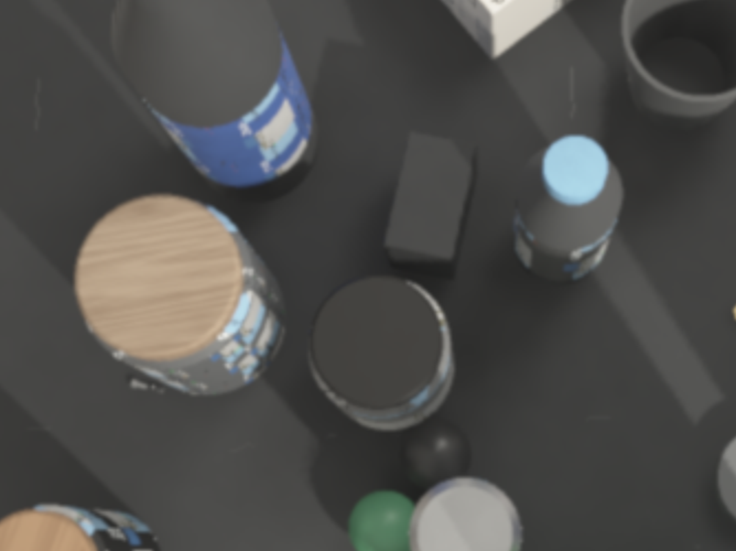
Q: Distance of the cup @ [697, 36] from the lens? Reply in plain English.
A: Estimated at 82.5 cm.
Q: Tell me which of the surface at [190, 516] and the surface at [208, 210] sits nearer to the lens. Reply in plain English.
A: The closer one is the surface at [208, 210].
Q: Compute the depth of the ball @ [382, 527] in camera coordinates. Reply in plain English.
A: Roughly 75.5 cm.
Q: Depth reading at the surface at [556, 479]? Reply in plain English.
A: About 79.1 cm from the camera.
